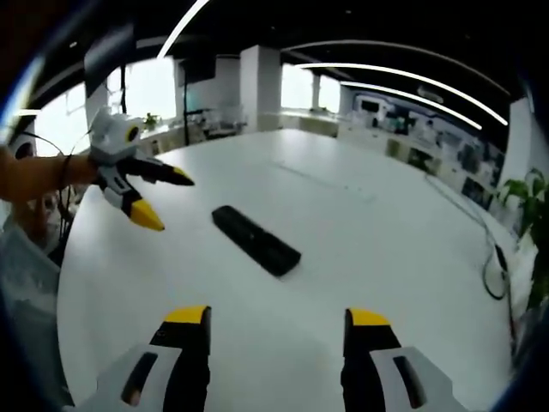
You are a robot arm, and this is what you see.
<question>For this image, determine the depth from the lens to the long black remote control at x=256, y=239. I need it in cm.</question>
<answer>~22.6 cm</answer>
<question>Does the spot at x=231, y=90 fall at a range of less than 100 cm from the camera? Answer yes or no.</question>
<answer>No</answer>
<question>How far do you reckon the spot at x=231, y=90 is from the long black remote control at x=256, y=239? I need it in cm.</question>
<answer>~387.0 cm</answer>
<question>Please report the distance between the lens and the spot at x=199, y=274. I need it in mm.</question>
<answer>~191 mm</answer>
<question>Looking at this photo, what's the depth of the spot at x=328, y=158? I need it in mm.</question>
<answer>~574 mm</answer>
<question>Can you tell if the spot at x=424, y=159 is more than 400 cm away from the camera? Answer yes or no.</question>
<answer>No</answer>
